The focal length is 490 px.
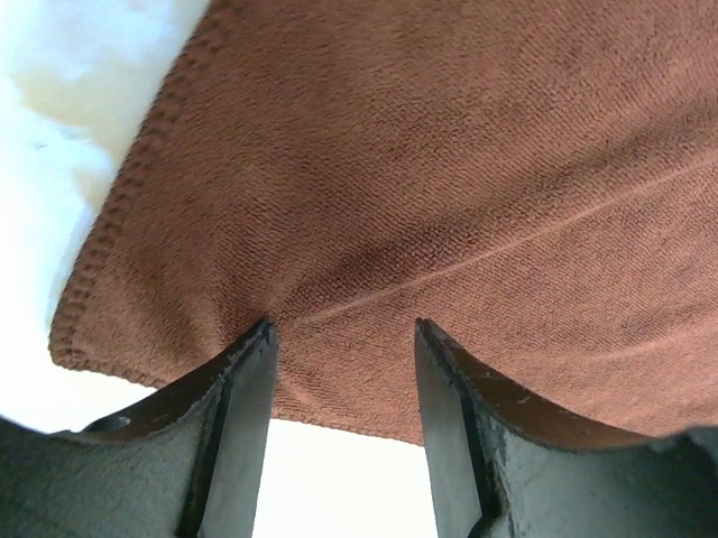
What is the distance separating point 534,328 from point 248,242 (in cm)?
11.1

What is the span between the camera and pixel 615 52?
13.0cm

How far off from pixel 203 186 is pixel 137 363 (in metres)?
0.06

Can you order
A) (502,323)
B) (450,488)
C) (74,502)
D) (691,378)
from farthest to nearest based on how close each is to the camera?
1. (691,378)
2. (502,323)
3. (450,488)
4. (74,502)

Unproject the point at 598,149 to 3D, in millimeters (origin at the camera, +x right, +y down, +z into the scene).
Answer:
(71, -35, 145)

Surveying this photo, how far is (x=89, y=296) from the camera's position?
12.8 centimetres

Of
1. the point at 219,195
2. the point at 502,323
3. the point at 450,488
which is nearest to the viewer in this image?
the point at 450,488

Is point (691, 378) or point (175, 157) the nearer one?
point (175, 157)

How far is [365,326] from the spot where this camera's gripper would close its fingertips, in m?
0.01

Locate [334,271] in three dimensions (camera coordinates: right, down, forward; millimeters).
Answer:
(-7, 1, 145)

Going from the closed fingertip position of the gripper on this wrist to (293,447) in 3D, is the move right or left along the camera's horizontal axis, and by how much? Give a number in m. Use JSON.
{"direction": "left", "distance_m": 0.021}

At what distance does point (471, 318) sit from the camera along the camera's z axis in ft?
0.58

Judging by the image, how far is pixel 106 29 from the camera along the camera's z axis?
9.6cm

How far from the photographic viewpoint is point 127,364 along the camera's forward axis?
14.4 cm

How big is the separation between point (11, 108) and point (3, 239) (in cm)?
3.3

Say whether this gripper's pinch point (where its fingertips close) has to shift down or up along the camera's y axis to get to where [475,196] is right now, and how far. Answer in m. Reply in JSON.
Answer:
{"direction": "up", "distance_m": 0.040}

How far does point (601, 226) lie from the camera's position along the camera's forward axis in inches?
6.41

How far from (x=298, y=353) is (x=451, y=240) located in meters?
0.06

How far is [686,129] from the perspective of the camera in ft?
0.49

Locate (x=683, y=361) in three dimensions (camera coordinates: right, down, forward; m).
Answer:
(0.141, 0.040, 0.213)

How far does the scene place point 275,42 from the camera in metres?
0.11

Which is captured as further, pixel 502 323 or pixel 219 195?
pixel 502 323

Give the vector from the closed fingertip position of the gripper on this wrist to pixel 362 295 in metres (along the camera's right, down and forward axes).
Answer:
(0.006, -0.011, 0.002)

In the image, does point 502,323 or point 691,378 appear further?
point 691,378

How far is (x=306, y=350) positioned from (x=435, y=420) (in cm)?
5.8

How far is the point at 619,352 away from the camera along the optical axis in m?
0.20

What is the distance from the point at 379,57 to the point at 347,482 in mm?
172
